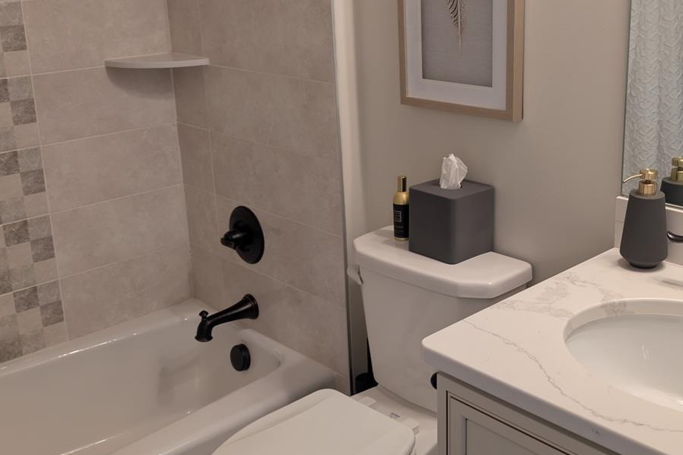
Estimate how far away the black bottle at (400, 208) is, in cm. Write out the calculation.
Opposite edges: (401, 176), (401, 240)
Physical size ≈ 15.1 cm
Apparent size = 240 - 176 = 64 px
Focal length ≈ 810 px
Depth = focal length × physical size / apparent size = 810 × 15.1 / 64 = 191.1 cm
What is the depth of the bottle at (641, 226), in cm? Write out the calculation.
Opposite edges: (648, 169), (642, 270)
Physical size ≈ 18.5 cm
Apparent size = √((648 - 642)² + (270 - 169)²) = 101 px
Depth = focal length × physical size / apparent size = 810 × 18.5 / 101 = 148.4 cm
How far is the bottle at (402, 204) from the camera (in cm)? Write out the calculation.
Opposite edges: (401, 176), (400, 240)
Physical size ≈ 15.1 cm
Apparent size = √((401 - 400)² + (240 - 176)²) = 64 px
Depth = focal length × physical size / apparent size = 810 × 15.1 / 64 = 191.1 cm
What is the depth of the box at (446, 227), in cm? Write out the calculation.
Opposite edges: (408, 222), (494, 222)
Physical size ≈ 19.4 cm
Apparent size = 494 - 408 = 86 px
Depth = focal length × physical size / apparent size = 810 × 19.4 / 86 = 182.7 cm
